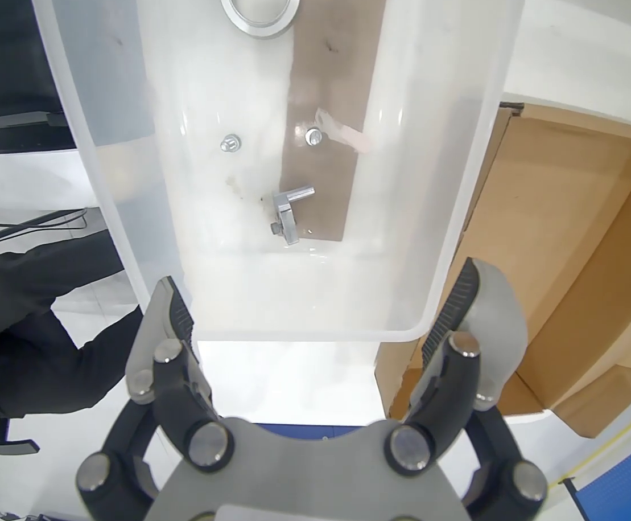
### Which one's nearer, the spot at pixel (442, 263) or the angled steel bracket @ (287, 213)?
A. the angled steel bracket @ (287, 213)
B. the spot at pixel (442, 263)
B

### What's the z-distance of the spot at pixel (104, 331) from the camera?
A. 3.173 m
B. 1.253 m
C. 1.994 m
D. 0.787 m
D

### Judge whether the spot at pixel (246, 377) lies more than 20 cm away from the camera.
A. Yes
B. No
A

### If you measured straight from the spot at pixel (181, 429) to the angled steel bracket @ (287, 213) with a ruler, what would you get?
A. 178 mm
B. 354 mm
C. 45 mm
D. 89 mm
A

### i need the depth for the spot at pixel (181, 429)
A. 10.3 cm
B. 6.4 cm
B

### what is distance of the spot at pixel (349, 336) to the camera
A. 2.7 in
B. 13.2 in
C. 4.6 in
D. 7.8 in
D

